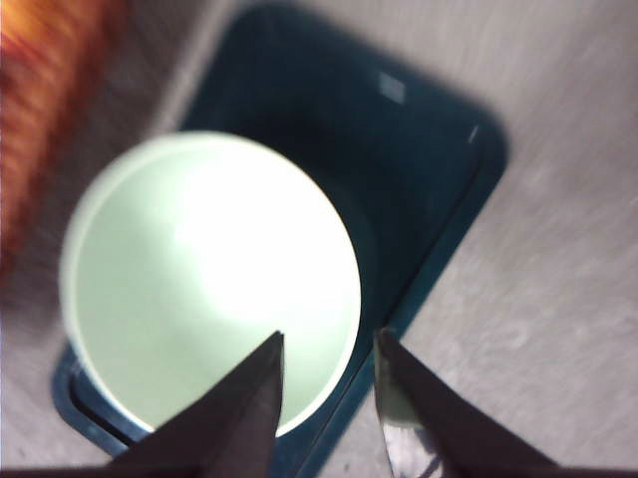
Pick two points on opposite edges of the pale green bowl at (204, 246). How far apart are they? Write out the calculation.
Real size: about 13.1 cm
Edges: (61, 276), (359, 288)
Size in pixels = sqrt((359 - 61)^2 + (288 - 276)^2) = 298 px
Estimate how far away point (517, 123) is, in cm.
22.8
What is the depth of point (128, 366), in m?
0.217
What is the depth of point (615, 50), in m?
0.219
